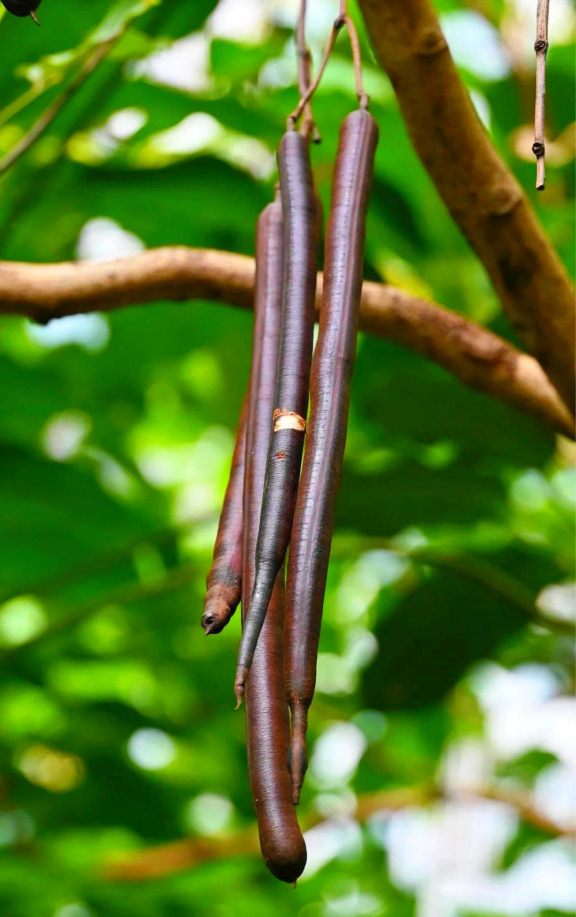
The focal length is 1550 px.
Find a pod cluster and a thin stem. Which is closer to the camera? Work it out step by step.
Pod cluster: pixel (284, 477), depth ~ 83.5 cm
Thin stem: pixel (318, 74), depth ~ 107.0 cm
Comparison: 83.5 < 107.0
Closer to the camera: pod cluster
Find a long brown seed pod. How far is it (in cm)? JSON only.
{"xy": [328, 423], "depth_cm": 85.3}
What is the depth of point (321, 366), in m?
0.881
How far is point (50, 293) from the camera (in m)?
1.320
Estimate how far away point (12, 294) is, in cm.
130.8
